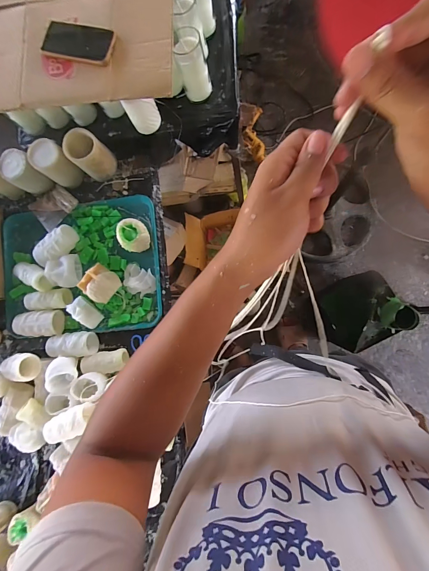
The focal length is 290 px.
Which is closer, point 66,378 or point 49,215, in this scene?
point 66,378

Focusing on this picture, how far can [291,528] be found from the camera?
216mm

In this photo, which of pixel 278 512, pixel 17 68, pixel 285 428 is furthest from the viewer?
pixel 17 68

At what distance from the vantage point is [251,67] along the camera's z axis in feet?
4.83

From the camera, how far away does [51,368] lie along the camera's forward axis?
0.68m

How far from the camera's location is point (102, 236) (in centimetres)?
77.0

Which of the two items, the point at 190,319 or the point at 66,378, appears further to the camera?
the point at 66,378

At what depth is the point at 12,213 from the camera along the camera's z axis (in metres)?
0.84

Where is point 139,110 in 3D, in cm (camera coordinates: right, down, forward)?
(-17.3, -40.3, 66.9)

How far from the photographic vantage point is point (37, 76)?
24.58 inches

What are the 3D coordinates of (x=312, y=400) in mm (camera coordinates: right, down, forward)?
(120, 142, 358)

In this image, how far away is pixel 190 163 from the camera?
3.492ft

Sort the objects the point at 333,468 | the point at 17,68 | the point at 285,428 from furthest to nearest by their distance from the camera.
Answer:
1. the point at 17,68
2. the point at 285,428
3. the point at 333,468

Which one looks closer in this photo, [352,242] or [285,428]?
[285,428]

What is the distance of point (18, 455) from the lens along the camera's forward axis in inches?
29.85

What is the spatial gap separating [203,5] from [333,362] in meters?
0.83

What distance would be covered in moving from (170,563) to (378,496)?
166 millimetres

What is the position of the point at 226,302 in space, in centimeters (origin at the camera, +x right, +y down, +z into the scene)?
(1.1, 1.5, 25.6)

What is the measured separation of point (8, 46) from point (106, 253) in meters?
0.49

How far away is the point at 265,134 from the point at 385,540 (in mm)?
1561

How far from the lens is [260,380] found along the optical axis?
0.51m

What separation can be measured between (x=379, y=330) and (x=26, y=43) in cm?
124.9

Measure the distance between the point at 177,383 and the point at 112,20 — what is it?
0.74 meters
